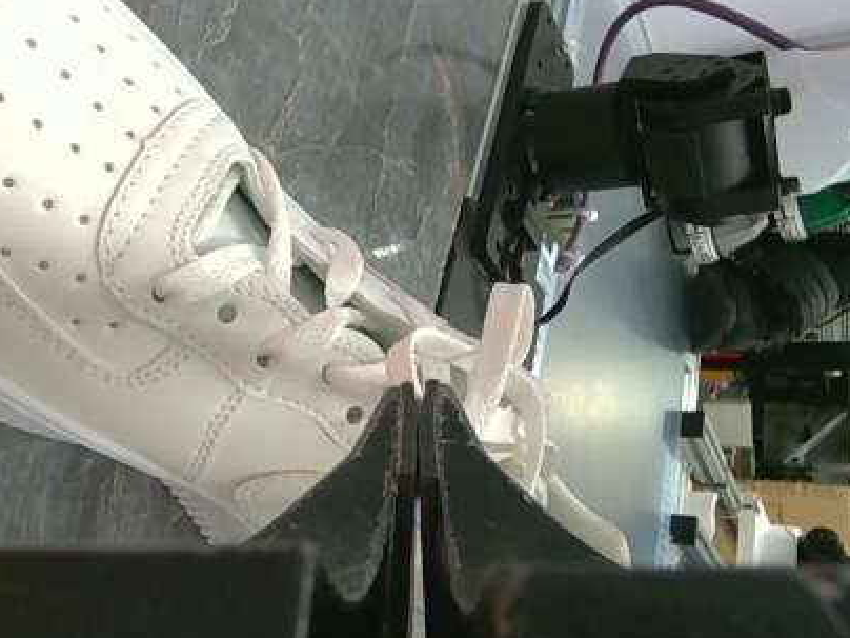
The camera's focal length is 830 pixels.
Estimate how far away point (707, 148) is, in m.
0.416
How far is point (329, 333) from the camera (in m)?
0.179
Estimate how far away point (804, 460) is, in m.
4.550
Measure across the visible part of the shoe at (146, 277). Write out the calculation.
Actual span ≈ 8.3 cm
Opposite edges: (33, 430), (244, 146)
Apparent span = √((244 − 33)² + (430 − 146)²) = 354 px
